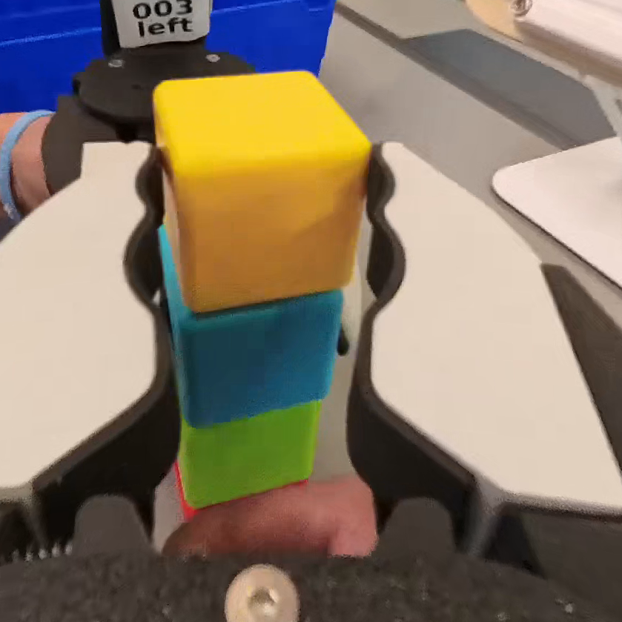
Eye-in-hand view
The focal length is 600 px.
Work out how far point x=389, y=173 is from the camera's viewpoint. Use a full sentence.
Answer:
Along the camera's viewing axis, point x=389, y=173 is 11.1 centimeters out.
Work out how far the yellow cube at x=259, y=190 is from the camera's viewpoint. Use a full sentence.
Answer:
Along the camera's viewing axis, the yellow cube at x=259, y=190 is 11.8 centimeters out.
Work out how far point x=386, y=108 is from the camera's viewpoint. Use a full sentence.
Answer:
Along the camera's viewing axis, point x=386, y=108 is 49.1 centimeters out.
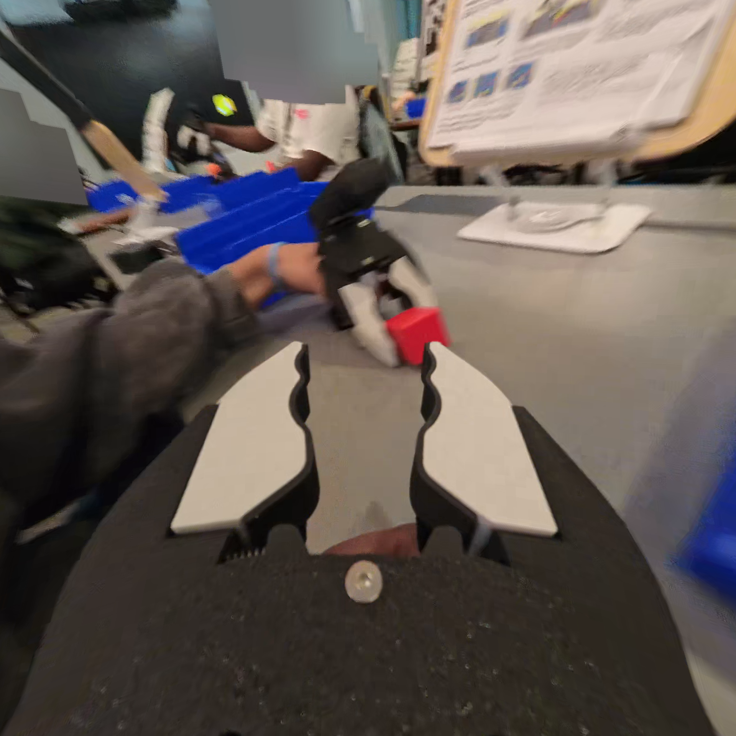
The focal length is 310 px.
Work out how far the poster board at x=577, y=71 is from the camera's viewpoint. Use a full sentence.
Answer:
Along the camera's viewing axis, the poster board at x=577, y=71 is 32.5 centimeters out.
Work out how far the grey sleeve at x=119, y=358 is from the camera's viewpoint. Use a full sentence.
Answer:
Along the camera's viewing axis, the grey sleeve at x=119, y=358 is 31.2 centimeters out.
Work out how far point x=726, y=161 is from the camera's viewpoint. Use a full sentence.
Answer:
Along the camera's viewing axis, point x=726, y=161 is 125.2 centimeters out.
